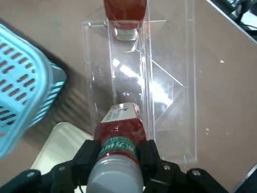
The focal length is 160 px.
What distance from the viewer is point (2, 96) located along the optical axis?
1.408 ft

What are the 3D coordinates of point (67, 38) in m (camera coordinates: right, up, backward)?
(-0.167, 0.163, -0.419)

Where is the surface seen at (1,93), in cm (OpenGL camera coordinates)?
(-35.8, 1.4, -42.9)

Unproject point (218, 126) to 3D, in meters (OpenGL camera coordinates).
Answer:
(0.259, -0.084, -0.452)

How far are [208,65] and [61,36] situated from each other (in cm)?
41.2

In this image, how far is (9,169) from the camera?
459mm

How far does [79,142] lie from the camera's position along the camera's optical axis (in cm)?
44.9

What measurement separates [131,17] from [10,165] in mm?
531

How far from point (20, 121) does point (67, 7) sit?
1.046 ft

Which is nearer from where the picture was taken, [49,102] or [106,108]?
[49,102]

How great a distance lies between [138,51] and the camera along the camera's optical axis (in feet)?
1.393

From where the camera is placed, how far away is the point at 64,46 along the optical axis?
0.422 meters

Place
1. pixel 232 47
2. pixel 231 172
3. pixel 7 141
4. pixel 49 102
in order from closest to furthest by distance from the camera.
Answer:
pixel 7 141
pixel 49 102
pixel 232 47
pixel 231 172

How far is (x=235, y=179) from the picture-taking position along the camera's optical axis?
0.471 m

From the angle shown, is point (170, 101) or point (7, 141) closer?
point (7, 141)

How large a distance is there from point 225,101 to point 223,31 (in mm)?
194

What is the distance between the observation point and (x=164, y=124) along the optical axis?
449 millimetres

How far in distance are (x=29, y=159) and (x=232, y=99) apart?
61.9 centimetres

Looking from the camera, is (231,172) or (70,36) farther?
(231,172)

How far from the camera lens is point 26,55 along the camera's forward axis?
0.251 meters

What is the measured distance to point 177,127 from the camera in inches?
17.76

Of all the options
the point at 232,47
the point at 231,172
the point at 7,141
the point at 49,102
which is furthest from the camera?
the point at 231,172

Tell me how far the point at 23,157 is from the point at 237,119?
0.640 m
